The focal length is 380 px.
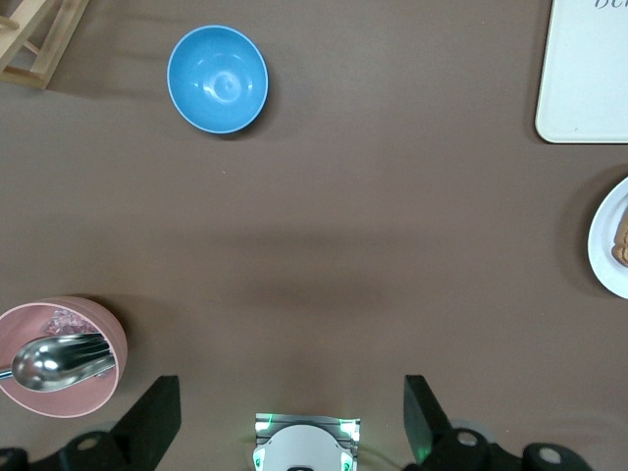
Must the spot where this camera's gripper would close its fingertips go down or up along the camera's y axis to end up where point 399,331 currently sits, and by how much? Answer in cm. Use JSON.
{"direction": "down", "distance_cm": 9.4}

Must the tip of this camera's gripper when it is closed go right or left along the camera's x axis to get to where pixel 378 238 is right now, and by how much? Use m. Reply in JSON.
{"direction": "right", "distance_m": 0.107}

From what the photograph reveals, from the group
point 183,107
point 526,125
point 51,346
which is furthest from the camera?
point 51,346

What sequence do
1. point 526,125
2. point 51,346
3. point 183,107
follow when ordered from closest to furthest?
point 183,107, point 526,125, point 51,346

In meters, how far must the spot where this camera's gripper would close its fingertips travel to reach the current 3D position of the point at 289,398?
0.571

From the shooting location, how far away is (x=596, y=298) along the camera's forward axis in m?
0.627

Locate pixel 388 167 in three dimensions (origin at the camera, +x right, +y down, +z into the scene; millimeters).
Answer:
(107, -110, 575)

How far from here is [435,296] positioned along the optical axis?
2.068 ft

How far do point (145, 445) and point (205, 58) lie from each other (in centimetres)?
51.3

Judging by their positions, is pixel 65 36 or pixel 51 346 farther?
pixel 51 346

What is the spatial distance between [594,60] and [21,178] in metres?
0.866

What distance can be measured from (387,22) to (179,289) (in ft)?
1.697

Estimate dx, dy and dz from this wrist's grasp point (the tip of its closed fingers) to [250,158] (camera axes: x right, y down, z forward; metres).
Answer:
(-0.090, -0.185, 0.410)

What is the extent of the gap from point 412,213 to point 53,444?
31.24 inches

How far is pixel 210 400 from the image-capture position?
2.270 ft

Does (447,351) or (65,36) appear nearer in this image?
(65,36)

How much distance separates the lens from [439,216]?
1.949 feet

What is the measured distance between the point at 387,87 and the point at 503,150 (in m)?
0.199

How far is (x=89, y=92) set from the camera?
552 millimetres

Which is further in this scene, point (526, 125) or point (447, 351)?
point (447, 351)

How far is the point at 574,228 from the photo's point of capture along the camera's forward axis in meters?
0.596

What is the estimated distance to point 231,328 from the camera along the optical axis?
651 mm

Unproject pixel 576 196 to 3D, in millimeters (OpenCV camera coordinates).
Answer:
(401, -67, 583)

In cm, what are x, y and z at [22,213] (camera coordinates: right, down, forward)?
(-47.1, -4.2, 60.1)

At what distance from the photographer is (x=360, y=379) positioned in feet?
2.211

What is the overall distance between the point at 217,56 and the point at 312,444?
644mm

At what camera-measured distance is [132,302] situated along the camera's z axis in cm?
64.1
